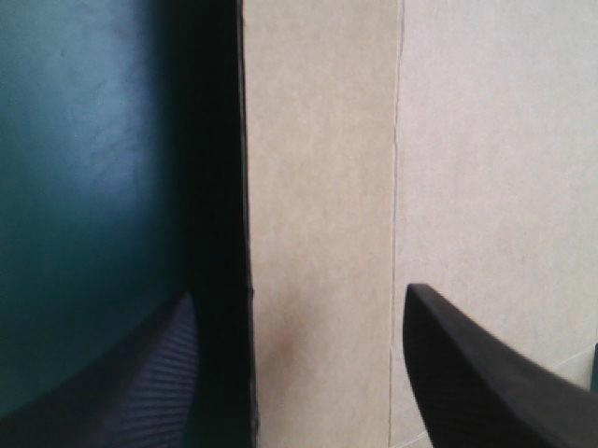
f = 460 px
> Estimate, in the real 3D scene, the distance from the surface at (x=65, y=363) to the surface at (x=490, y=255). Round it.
0.19 metres.
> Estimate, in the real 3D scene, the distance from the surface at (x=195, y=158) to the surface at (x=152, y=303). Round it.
0.05 metres.
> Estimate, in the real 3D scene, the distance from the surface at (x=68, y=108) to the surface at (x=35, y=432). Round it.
0.09 metres.
